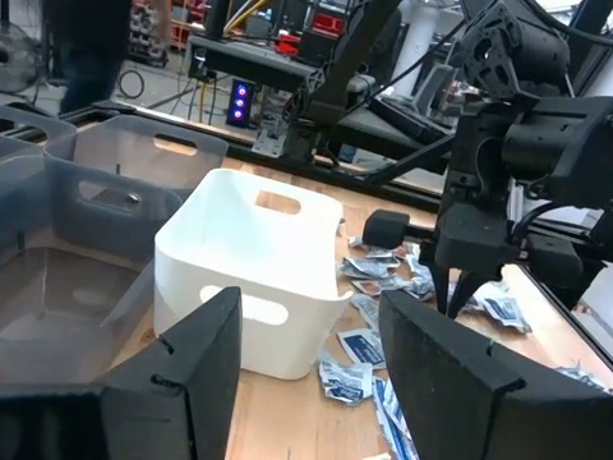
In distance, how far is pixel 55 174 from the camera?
0.369 metres

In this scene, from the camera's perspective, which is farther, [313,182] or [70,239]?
[313,182]

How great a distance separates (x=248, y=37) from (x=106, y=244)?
1085 millimetres

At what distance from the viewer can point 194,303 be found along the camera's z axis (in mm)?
294

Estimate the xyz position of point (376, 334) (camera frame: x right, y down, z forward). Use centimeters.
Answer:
(6.4, 9.7, 38.9)

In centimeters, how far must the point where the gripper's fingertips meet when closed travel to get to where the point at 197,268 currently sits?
18.5

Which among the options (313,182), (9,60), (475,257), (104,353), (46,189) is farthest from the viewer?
(9,60)

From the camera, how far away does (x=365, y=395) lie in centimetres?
31.5

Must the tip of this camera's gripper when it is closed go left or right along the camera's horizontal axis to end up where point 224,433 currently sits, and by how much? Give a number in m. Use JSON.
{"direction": "left", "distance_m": 0.020}

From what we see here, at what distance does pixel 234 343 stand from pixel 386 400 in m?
0.261

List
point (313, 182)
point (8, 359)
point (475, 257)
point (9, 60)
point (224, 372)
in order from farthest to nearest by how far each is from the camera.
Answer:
point (9, 60), point (313, 182), point (475, 257), point (8, 359), point (224, 372)

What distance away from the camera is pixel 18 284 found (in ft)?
1.111

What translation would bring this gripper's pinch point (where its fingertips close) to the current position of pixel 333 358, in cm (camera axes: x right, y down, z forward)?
(2.0, 8.8, 23.8)

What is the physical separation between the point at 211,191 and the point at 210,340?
34.8 cm

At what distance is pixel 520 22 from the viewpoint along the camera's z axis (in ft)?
1.085

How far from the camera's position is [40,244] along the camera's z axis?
0.383 meters

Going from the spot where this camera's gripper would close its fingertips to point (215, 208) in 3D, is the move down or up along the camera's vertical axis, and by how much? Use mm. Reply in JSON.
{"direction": "up", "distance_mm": 42}

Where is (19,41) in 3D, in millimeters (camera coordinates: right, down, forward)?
(-2287, -1504, 3120)

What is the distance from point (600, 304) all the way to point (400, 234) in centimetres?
264.7

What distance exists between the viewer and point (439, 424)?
3.04 inches

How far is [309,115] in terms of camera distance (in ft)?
2.410

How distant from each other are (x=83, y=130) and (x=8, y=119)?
4.53 inches

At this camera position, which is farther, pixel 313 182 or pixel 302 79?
pixel 302 79

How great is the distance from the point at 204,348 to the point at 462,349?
45mm

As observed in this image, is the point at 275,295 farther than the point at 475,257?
No

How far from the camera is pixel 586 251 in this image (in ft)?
2.659

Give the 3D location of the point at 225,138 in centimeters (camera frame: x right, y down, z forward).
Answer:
(-15.7, -17.5, 78.6)
